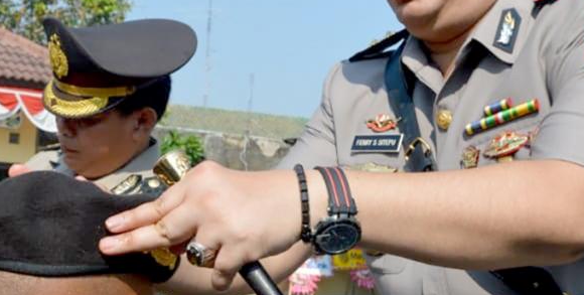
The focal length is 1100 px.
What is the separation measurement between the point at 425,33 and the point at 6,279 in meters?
1.05

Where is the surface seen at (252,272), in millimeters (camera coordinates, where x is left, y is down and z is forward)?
(58, 182, 1602)

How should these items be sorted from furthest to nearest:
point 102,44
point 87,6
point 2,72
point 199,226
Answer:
point 87,6
point 2,72
point 102,44
point 199,226

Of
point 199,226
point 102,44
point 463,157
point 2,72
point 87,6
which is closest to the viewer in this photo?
point 199,226

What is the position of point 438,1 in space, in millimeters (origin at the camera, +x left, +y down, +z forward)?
(-309, -308, 2310)

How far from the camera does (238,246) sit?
1527 millimetres

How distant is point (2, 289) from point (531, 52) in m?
1.16

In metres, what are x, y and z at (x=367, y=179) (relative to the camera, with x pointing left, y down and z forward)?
(-0.11, 0.05, 1.62)

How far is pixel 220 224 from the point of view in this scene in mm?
1516

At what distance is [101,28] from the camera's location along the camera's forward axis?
12.3ft

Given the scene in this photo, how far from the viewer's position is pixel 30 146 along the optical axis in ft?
70.7

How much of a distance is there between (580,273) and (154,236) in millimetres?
1019

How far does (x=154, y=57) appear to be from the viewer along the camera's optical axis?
3.51 metres

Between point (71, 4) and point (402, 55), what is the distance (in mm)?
31911

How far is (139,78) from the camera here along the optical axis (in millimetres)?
3513

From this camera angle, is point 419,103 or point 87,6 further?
point 87,6

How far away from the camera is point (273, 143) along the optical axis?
31.6m

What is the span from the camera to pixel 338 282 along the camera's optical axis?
86.5 ft

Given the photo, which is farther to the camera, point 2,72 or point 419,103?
point 2,72

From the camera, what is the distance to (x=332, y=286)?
26.3m

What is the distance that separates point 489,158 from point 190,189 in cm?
90

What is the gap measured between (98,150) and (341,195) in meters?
2.25

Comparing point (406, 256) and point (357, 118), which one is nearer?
point (406, 256)
